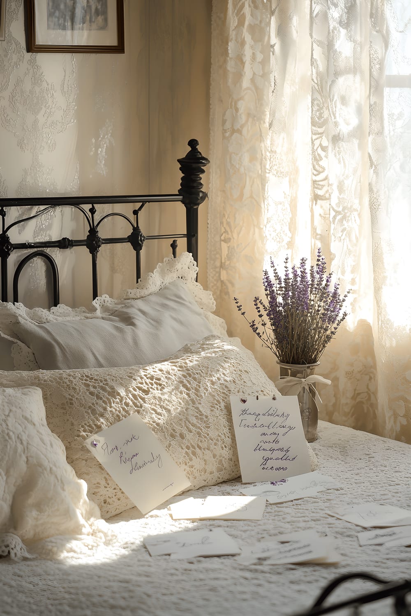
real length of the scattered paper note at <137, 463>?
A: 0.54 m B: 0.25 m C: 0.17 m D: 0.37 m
C

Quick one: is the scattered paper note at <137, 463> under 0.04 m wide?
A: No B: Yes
A

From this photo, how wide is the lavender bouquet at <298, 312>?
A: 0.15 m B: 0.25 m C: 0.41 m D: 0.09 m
B

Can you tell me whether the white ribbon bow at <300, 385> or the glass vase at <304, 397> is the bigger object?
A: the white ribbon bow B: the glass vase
B

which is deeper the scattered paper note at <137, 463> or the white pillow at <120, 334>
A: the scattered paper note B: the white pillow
B

